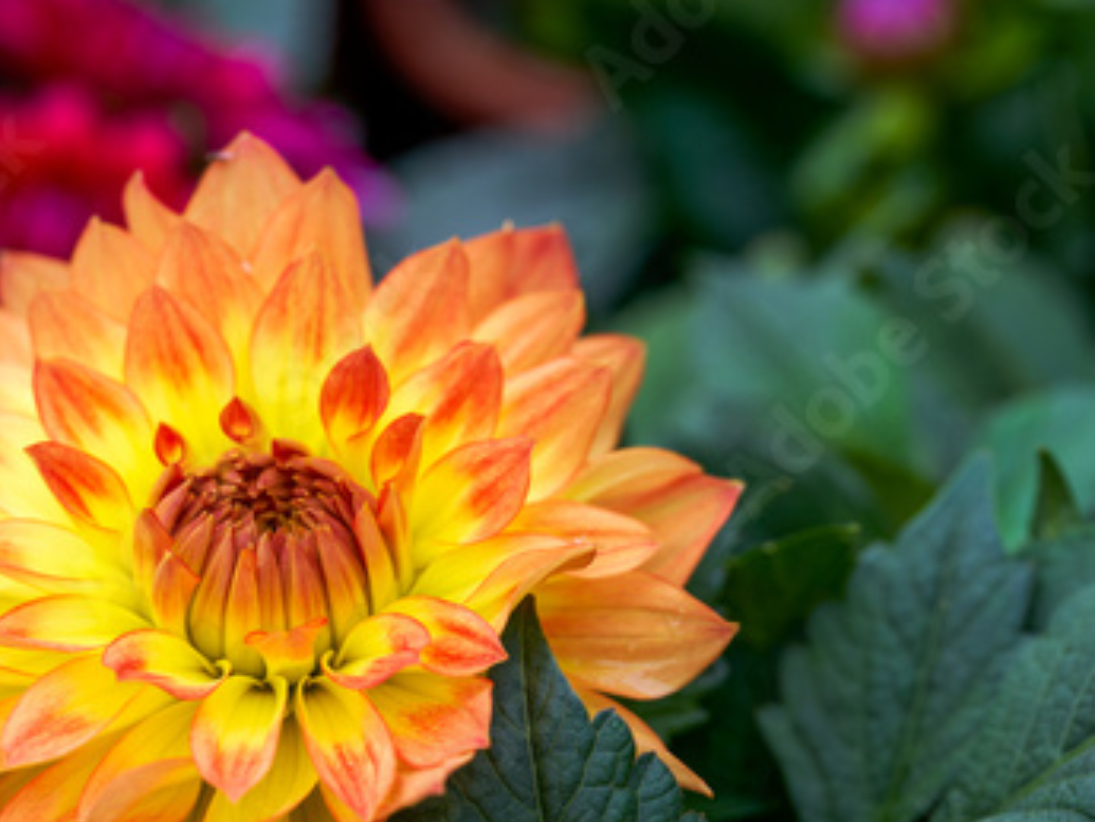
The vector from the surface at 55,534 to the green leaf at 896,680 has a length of 11cm.
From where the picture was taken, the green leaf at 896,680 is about 30cm away.
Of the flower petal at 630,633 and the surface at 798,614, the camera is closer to the flower petal at 630,633.
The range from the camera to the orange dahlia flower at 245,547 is 26cm.
